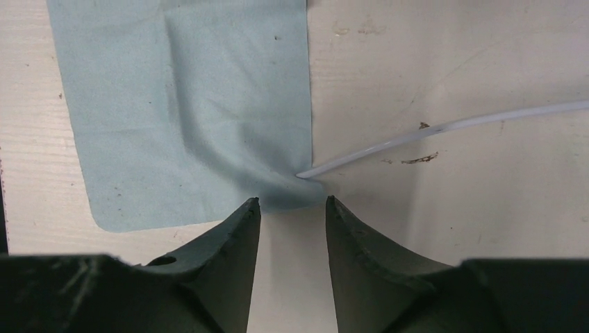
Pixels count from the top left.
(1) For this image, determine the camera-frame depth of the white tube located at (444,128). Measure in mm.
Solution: I'd say 143 mm.
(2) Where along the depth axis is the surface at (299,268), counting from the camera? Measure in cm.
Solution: Roughly 16.2 cm.
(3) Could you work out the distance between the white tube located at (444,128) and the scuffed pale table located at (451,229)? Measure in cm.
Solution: Looks like 5.1 cm.
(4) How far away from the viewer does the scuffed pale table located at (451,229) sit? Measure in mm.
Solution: Its depth is about 150 mm.
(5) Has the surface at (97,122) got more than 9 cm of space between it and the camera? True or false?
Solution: true
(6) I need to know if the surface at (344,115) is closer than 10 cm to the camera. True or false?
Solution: false
